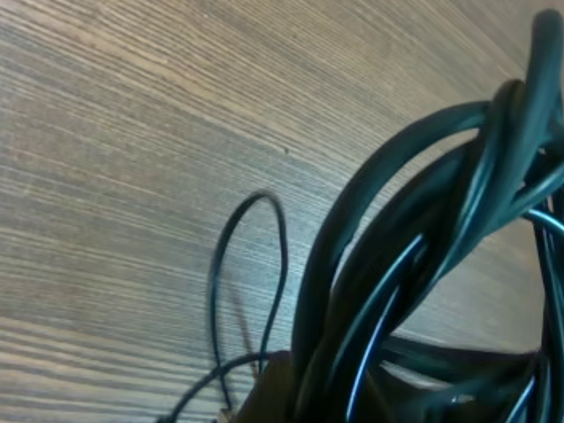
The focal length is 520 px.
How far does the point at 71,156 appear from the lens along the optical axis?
0.247 metres

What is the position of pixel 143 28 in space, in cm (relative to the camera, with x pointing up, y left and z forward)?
(8.9, 6.7, 25.5)

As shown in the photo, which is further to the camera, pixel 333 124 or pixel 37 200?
pixel 333 124

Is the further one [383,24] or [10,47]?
[383,24]

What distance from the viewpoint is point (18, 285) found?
244 mm

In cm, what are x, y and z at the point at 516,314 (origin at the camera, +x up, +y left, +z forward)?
(-9.3, -21.3, 46.1)

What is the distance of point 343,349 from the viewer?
8.1cm

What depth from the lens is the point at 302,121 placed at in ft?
1.022

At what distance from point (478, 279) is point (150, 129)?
295mm

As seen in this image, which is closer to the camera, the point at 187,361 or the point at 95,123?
the point at 95,123

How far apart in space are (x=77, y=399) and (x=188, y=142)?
5.46 inches

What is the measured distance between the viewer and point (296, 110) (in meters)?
0.308

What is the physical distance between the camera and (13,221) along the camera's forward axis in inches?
9.40

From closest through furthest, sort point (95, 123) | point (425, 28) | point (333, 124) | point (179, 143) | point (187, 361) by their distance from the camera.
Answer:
point (95, 123) < point (179, 143) < point (187, 361) < point (333, 124) < point (425, 28)

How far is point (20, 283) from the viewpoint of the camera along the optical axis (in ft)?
0.801

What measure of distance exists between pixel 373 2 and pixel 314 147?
0.338ft

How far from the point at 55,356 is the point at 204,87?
0.151 metres

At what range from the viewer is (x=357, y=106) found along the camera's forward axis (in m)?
0.332

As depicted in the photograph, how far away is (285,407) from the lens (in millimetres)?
72

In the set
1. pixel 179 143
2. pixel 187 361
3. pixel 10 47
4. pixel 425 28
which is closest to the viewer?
pixel 10 47

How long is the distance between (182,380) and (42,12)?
19.7 centimetres

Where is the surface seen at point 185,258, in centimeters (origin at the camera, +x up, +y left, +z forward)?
(-2.5, 5.1, 28.5)
